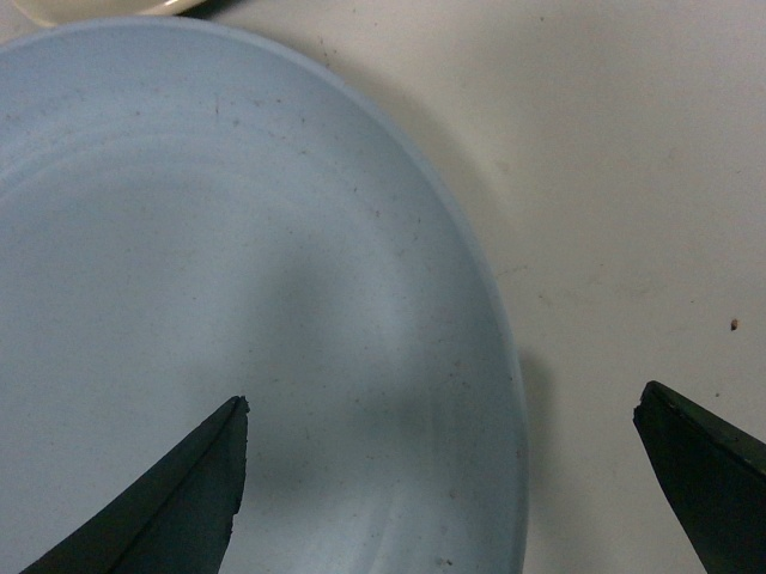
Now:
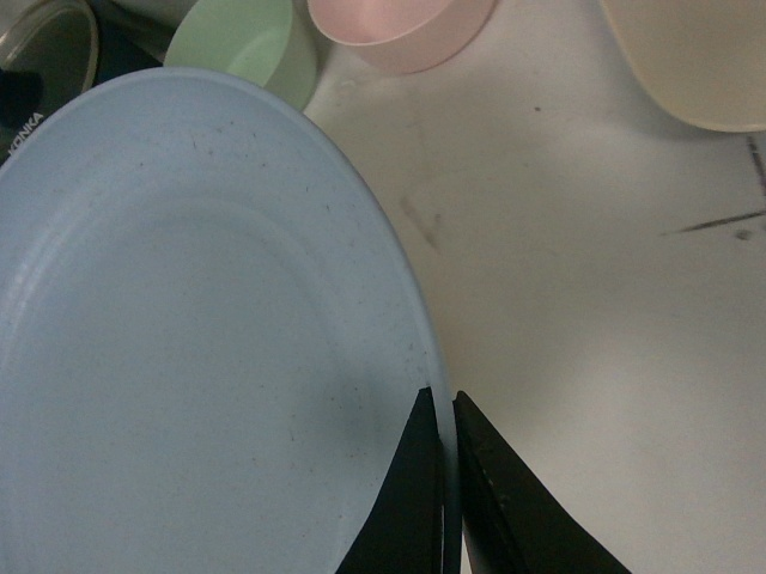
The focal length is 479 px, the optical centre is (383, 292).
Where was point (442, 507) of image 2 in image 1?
on the gripper
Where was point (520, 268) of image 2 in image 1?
out of view
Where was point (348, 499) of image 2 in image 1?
on the gripper
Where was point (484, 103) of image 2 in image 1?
out of view
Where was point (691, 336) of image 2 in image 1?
[35, 293]
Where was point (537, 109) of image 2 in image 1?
out of view
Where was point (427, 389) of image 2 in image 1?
on the gripper
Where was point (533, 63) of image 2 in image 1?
out of view
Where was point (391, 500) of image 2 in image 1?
on the gripper
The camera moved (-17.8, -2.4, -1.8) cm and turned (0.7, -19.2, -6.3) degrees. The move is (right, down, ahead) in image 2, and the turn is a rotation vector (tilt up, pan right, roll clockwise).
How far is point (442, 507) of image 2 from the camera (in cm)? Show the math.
Same point in image 1: it moves with the camera, so can't triangulate
Depth by eye ≈ 7.7 cm
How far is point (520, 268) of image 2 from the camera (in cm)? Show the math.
Same point in image 1: out of view, so can't triangulate
Depth by eye ≈ 23.2 cm
